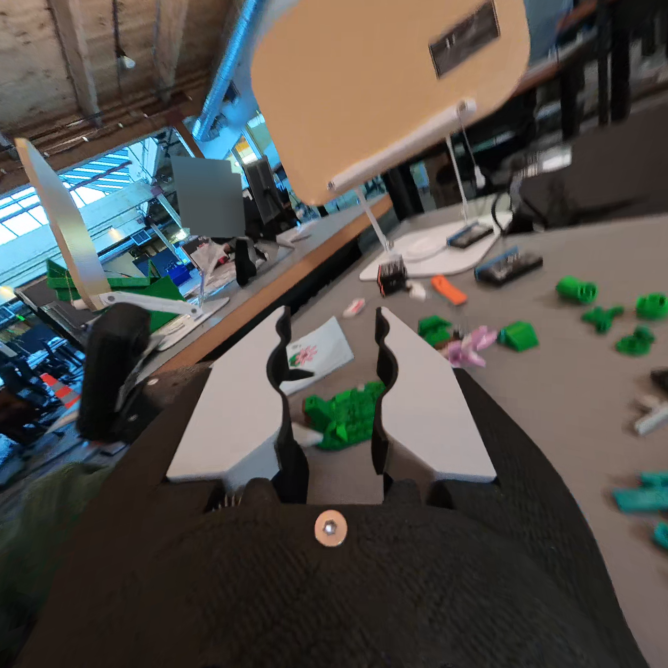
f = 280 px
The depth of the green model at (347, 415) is 26 cm.
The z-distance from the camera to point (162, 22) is 369 cm.
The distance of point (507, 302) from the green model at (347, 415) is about 20 cm.
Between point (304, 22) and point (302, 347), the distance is 45 cm.
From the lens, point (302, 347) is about 43 cm away.
